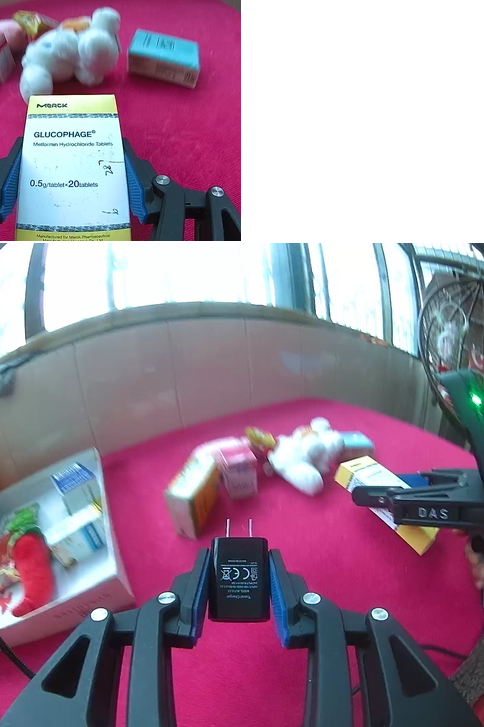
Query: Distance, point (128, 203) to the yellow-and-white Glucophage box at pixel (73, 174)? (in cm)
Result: about 3 centimetres
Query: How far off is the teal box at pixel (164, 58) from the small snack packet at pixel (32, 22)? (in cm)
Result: about 14 centimetres
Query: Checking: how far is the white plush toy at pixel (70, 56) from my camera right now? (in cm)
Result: about 15 centimetres
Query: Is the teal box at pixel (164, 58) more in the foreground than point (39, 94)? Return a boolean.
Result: false
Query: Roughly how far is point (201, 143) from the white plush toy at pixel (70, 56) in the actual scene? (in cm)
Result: about 13 centimetres
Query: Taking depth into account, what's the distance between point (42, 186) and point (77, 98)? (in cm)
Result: about 6 centimetres
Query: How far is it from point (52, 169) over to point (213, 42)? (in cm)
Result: about 27 centimetres
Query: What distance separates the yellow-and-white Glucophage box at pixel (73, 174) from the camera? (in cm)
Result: about 9 centimetres
